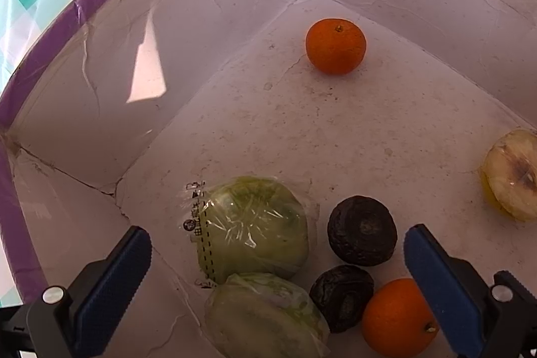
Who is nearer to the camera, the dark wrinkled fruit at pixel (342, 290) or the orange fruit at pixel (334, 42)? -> the dark wrinkled fruit
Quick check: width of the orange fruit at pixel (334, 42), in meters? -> 0.041 m
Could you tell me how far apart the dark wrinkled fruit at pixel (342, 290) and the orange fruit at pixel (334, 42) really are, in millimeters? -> 147 mm
